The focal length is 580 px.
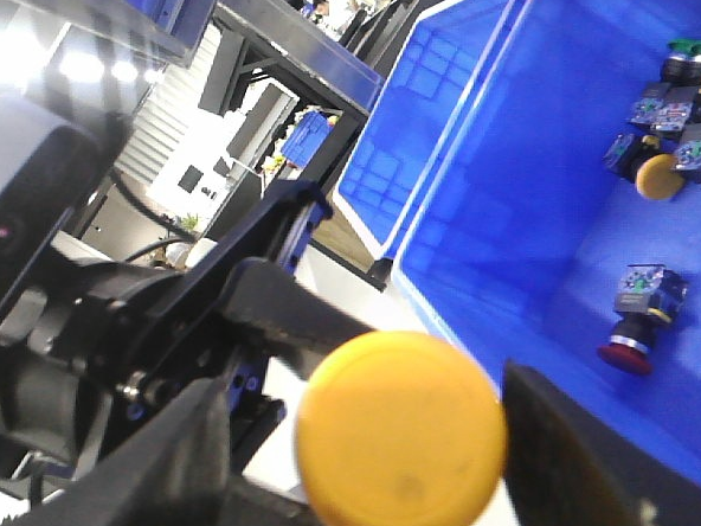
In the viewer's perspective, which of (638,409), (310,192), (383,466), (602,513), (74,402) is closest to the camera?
(602,513)

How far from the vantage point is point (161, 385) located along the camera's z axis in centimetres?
16.7

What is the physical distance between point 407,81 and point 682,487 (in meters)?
0.91

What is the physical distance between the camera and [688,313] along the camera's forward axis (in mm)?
424

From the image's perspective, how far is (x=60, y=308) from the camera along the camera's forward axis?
7.37 inches

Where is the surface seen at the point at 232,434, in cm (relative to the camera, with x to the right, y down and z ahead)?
(-4.0, 5.8, 20.1)

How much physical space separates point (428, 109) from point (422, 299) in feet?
1.82

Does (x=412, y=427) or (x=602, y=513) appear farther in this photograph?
(x=412, y=427)

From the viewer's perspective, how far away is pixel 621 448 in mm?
82

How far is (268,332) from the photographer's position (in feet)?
0.57

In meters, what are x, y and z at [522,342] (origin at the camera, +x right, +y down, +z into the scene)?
(0.143, 0.066, 0.486)

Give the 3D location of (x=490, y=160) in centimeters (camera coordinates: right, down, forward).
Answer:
(12.7, -9.2, 52.6)

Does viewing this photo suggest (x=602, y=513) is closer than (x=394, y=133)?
Yes

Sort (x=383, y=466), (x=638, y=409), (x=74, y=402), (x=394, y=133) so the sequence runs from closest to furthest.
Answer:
1. (x=383, y=466)
2. (x=74, y=402)
3. (x=638, y=409)
4. (x=394, y=133)

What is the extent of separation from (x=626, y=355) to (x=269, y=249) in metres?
0.33

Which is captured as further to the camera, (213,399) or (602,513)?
(213,399)

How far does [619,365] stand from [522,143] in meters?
0.21

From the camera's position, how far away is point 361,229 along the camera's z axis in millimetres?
753

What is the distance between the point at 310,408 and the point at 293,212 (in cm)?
11.0

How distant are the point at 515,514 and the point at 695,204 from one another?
428 mm

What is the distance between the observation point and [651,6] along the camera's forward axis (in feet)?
1.62

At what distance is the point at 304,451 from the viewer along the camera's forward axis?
0.10 m

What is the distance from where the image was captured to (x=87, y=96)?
22.0 cm
